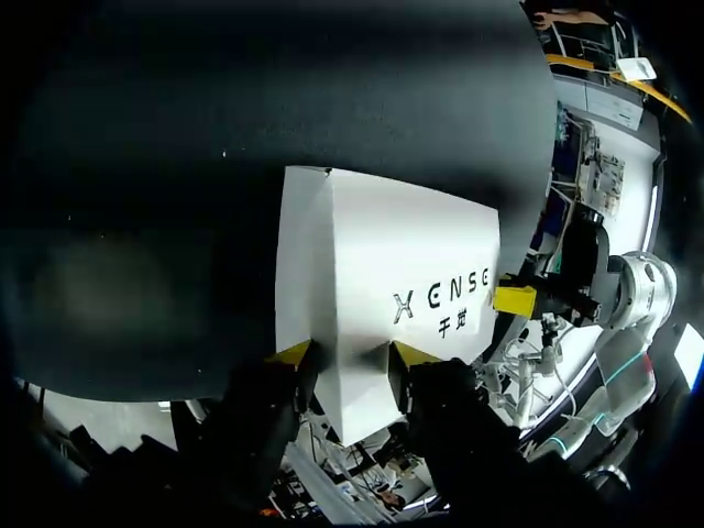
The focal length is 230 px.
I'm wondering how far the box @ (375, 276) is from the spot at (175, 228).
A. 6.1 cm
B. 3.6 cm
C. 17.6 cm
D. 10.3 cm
D.
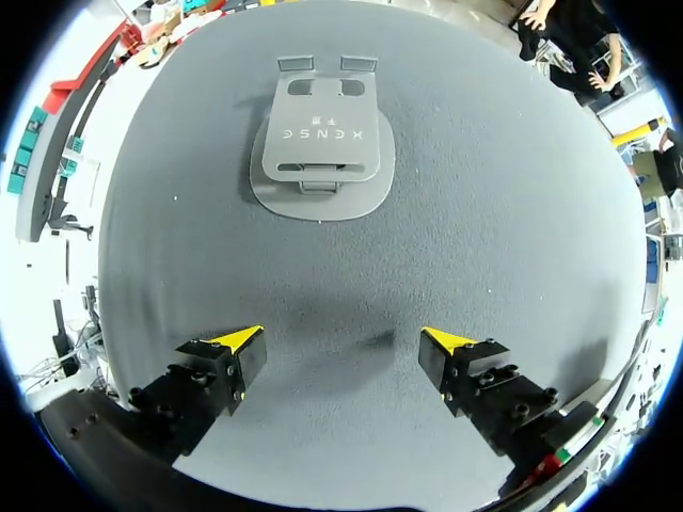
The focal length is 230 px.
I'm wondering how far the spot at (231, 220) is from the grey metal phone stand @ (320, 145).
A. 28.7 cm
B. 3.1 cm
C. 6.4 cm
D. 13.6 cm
C.
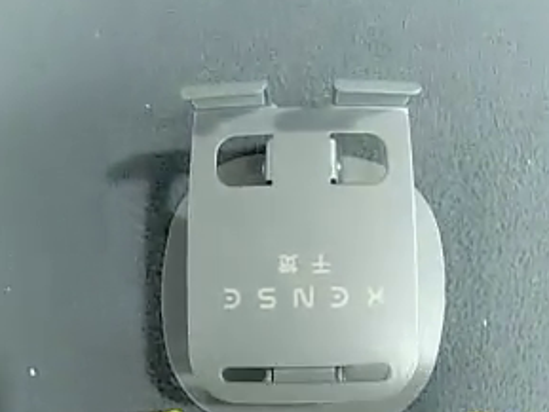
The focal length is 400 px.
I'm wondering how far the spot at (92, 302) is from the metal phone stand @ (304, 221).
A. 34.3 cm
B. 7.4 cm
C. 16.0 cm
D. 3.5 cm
B.
